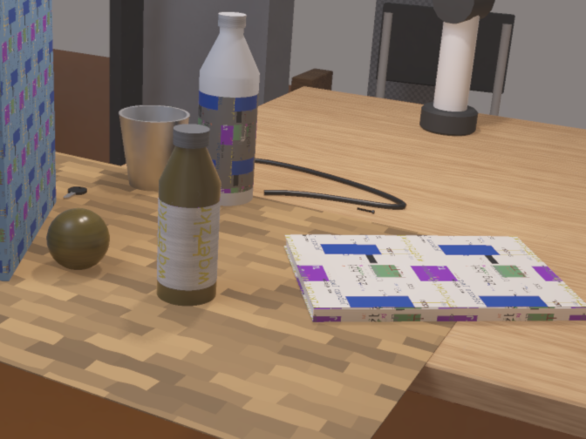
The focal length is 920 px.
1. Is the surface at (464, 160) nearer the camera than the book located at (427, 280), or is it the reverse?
The book located at (427, 280)
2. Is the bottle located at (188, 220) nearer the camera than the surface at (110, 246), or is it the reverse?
The bottle located at (188, 220)
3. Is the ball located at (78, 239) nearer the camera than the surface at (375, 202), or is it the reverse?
The ball located at (78, 239)
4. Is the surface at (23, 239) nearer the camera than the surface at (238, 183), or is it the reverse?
The surface at (23, 239)
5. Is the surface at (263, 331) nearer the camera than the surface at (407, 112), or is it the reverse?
The surface at (263, 331)
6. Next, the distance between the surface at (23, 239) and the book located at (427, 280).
376 mm
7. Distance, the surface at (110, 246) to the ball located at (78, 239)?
90 mm
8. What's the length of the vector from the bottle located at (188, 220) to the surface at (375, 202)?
355 mm
